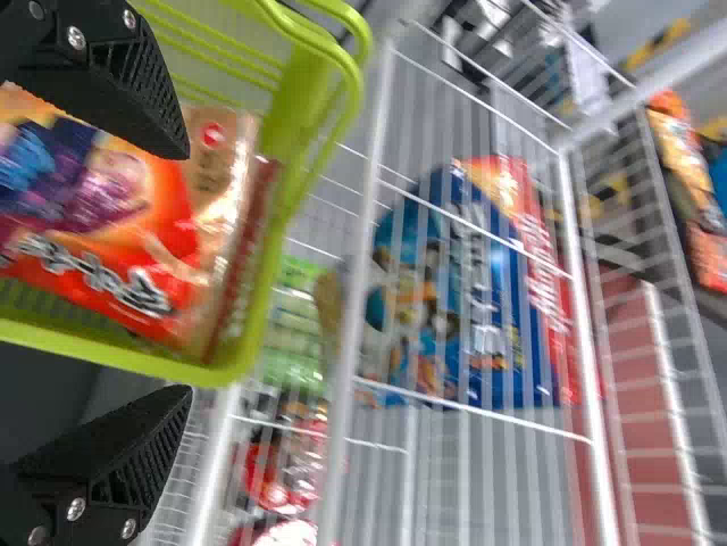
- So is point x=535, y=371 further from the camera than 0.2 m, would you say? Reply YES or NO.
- YES.
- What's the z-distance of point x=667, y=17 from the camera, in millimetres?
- Roughly 1972 mm.
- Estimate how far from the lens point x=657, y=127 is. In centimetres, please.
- Roughly 118.9 cm.
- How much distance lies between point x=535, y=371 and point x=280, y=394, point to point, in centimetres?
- Roughly 48.1 cm.
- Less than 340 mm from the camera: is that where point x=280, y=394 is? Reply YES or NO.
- NO.
